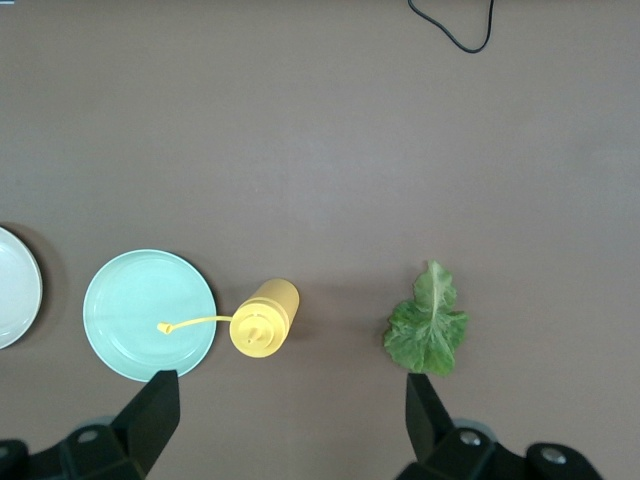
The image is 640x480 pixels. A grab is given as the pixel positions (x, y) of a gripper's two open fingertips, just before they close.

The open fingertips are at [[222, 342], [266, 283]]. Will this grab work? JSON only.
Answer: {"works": true}

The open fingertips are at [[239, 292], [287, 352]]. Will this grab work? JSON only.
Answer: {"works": true}

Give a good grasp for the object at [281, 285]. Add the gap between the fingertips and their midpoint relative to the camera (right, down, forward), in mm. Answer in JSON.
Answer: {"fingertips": [[223, 305], [288, 343]], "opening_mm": 85, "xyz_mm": [-75, 93, 436]}

